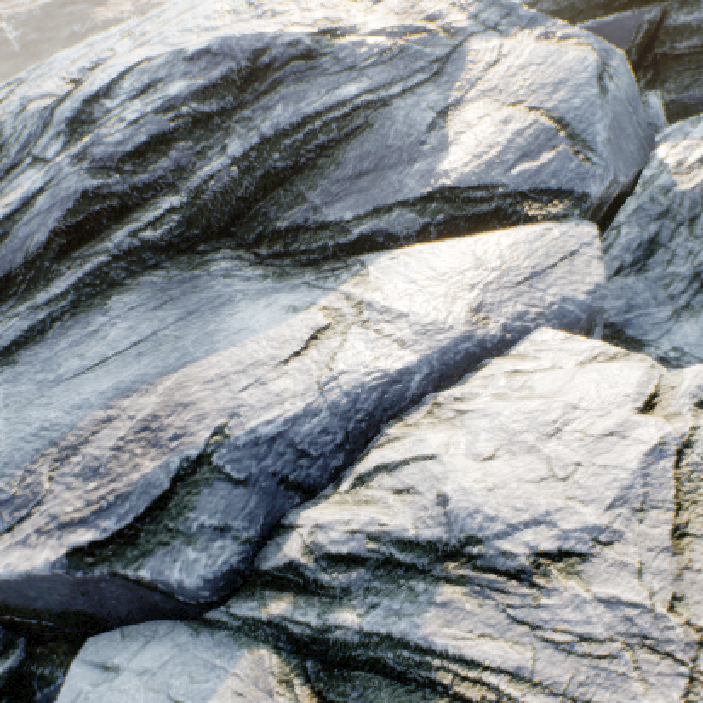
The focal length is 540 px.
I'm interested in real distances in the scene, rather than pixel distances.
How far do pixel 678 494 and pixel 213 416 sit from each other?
439 centimetres

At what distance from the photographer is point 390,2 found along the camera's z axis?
1242 cm

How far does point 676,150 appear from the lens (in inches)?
399

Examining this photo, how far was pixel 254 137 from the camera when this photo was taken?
959 cm

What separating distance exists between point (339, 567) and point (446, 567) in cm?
98

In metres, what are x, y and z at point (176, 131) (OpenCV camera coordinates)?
(-3.07, -3.80, 9.83)

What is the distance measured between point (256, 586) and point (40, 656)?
295 centimetres

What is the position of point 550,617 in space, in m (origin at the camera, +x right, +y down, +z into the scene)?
(1.29, 1.72, 3.40)

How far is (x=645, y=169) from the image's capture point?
33.3ft

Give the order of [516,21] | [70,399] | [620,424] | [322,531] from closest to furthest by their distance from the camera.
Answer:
[620,424] → [322,531] → [70,399] → [516,21]

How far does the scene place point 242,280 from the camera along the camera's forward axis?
840 centimetres

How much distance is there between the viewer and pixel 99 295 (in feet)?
28.4

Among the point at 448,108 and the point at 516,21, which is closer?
the point at 448,108

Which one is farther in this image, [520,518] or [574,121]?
[574,121]

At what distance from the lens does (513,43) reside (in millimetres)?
10999

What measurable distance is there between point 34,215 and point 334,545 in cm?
797

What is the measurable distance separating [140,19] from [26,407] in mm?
11712

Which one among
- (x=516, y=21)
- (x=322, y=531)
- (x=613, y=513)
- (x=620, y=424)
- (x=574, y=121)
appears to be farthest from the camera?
(x=516, y=21)

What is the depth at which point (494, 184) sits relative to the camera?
8427mm

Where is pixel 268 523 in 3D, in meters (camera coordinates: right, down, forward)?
(-0.83, 1.72, 5.29)

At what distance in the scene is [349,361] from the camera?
6225 millimetres

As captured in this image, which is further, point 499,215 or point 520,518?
point 499,215

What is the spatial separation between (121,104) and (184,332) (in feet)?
18.5
